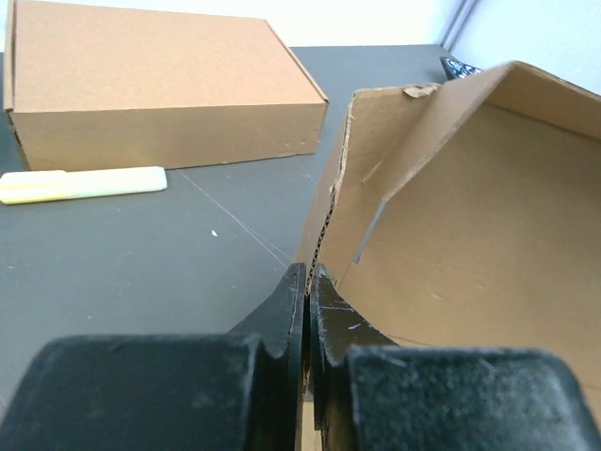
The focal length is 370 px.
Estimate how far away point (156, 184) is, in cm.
31.2
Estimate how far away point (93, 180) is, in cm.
29.3
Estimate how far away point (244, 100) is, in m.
0.33
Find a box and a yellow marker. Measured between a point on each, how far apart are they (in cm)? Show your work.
Box: pixel (111, 86), depth: about 29.6 cm
Yellow marker: pixel (38, 185), depth: about 27.5 cm
Gap in the image plane: about 9.3 cm
Depth gap = 29.6 - 27.5 = 2.1 cm
Total distance = sqrt(gap in the image plane^2 + depth gap^2) = sqrt(9.3^2 + 2.1^2) = 9.5 cm
